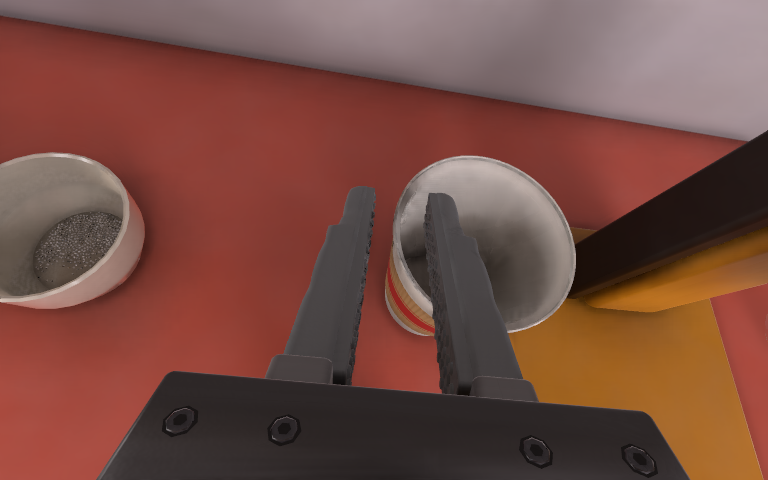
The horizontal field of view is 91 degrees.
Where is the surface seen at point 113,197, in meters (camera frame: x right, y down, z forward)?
(-0.180, -0.028, 0.250)

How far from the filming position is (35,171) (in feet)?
0.740

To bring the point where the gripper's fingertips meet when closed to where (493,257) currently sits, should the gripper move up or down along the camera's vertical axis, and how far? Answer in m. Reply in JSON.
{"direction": "down", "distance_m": 0.026}

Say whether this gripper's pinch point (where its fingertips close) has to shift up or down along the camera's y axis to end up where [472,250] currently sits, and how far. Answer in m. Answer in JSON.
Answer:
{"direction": "down", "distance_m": 0.018}

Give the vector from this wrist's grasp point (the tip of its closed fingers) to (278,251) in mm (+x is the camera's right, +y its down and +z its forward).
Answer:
(-84, 23, 105)

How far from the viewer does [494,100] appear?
0.367 metres

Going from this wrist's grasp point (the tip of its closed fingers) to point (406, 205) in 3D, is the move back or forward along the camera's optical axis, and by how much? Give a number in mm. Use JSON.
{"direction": "forward", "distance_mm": 19}

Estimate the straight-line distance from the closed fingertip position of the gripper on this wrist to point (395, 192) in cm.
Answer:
14.3

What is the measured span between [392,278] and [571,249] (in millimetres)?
91

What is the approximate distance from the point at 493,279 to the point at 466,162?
8.6 cm

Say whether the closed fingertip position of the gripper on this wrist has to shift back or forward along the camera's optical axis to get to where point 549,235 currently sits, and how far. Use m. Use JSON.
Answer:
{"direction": "forward", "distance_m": 0.028}

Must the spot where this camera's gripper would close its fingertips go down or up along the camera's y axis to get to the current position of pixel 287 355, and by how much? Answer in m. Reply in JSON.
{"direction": "down", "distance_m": 0.038}

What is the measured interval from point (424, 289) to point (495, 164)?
11.3cm

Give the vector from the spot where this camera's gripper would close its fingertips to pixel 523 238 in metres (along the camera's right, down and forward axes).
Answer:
(0.072, 0.014, 0.046)

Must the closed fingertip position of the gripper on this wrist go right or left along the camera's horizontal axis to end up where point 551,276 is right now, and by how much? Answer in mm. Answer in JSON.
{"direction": "right", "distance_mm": 77}

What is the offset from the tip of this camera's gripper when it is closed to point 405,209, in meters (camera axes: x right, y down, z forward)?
(0.004, -0.001, 0.022)

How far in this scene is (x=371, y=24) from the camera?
30.5 centimetres

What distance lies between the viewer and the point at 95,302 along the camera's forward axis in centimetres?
24.0

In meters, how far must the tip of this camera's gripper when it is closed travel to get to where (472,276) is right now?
0.066

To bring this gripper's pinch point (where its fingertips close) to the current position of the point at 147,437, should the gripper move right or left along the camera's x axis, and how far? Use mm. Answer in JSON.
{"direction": "left", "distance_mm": 40}
